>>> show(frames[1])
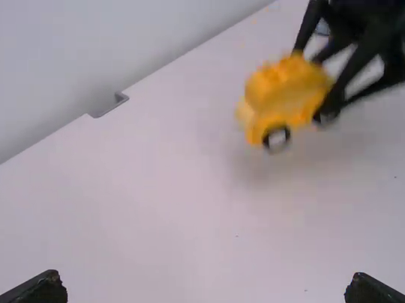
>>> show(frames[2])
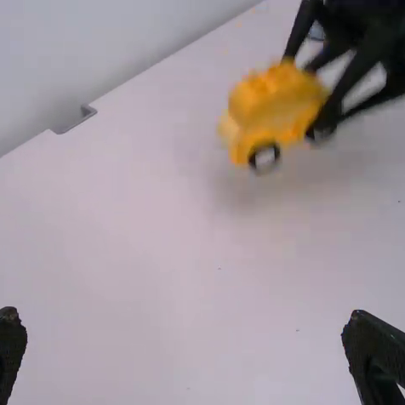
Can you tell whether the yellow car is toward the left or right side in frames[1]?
Right.
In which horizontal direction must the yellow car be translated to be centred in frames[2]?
Left.
